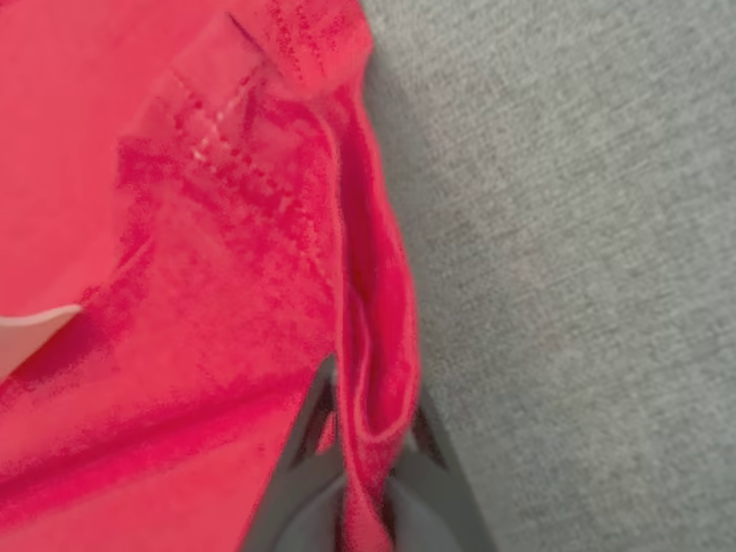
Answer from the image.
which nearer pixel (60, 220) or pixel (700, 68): Pixel (700, 68).
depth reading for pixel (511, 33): 12.7 cm.
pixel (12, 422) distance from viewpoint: 15.9 cm.
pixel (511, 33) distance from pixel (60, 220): 12.4 cm.
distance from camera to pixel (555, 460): 11.0 cm.
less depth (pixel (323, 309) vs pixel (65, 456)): Pixel (323, 309).
